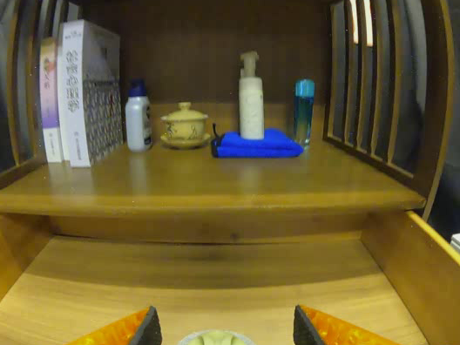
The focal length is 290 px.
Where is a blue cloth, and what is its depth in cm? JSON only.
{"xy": [275, 146], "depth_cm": 42.7}
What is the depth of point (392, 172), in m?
0.341
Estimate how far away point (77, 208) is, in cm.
26.1
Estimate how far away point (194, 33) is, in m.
0.485
